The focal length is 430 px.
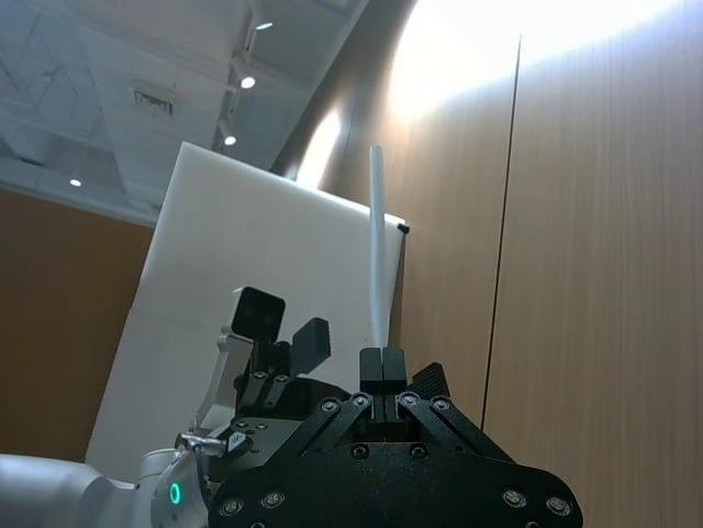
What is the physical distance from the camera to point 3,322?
71.4 cm

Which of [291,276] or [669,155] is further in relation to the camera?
[291,276]

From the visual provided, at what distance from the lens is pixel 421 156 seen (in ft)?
3.399

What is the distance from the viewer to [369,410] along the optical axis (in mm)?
149

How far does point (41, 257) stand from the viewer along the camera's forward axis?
74.1 centimetres

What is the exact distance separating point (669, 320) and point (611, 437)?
136mm

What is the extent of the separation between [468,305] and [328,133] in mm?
1496

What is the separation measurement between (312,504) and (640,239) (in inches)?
19.36

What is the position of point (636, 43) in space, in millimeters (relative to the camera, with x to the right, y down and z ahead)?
(348, -271, 525)

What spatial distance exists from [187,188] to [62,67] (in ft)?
9.393

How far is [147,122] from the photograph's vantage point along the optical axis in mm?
3259

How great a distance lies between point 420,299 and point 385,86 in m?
0.847

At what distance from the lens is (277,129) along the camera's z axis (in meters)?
3.254

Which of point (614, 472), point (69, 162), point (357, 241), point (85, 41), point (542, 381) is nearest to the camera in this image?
point (614, 472)

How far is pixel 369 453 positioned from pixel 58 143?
445.8cm

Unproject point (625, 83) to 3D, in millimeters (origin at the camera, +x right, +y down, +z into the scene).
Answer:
(335, -223, 527)

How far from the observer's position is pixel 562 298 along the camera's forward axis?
21.41 inches

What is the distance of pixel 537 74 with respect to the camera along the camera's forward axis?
68.9 cm

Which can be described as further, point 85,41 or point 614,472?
point 85,41

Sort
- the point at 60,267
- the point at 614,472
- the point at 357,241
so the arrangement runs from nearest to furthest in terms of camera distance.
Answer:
the point at 614,472 < the point at 60,267 < the point at 357,241

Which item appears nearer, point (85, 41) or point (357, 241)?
point (357, 241)

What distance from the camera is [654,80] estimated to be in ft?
1.609

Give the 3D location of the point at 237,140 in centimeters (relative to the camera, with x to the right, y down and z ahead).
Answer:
(-91.7, -98.0, 341.2)
